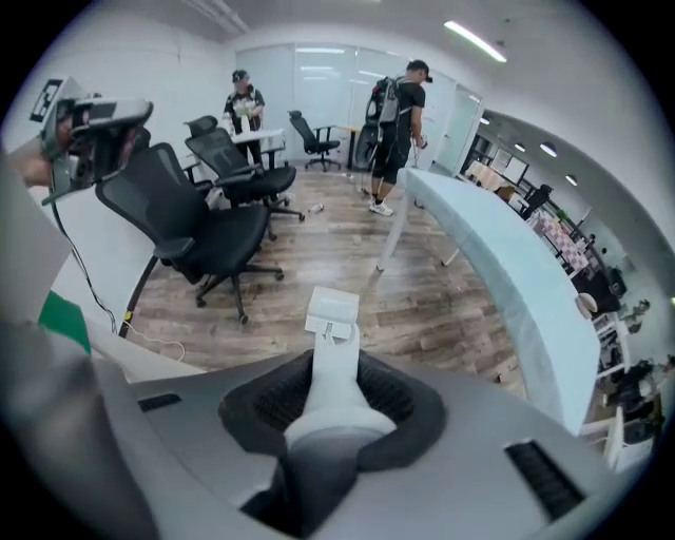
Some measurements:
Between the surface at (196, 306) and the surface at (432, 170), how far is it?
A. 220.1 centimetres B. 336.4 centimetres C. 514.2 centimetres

C

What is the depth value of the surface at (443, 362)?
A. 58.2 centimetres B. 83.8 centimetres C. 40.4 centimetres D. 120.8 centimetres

B

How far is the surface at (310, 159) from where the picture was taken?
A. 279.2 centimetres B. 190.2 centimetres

A

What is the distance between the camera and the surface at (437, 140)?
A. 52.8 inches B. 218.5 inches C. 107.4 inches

C

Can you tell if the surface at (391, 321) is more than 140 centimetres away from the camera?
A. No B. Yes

A

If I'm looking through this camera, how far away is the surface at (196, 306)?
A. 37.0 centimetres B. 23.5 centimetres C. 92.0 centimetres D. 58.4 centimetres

C

